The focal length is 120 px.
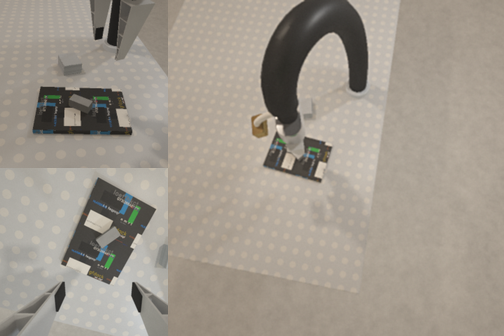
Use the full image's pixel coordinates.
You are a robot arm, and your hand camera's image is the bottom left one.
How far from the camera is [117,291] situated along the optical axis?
31.7cm

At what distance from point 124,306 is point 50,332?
1590 millimetres

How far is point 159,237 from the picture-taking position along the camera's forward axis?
0.27 m

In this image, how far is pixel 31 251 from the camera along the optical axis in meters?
0.31

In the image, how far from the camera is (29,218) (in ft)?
0.94

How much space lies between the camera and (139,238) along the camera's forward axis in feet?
0.87

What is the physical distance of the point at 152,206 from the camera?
0.26 metres

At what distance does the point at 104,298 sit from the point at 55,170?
327 mm

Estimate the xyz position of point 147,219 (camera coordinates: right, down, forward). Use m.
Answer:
(0.143, -0.073, 0.253)

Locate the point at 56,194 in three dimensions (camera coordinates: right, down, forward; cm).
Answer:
(-5.7, -12.6, 26.8)

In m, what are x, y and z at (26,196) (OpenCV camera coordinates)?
(-0.122, -0.121, 0.275)

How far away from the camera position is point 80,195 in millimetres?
264

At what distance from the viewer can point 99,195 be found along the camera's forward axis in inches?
9.84

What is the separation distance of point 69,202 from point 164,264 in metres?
0.26

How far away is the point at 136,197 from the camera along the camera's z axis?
254 millimetres
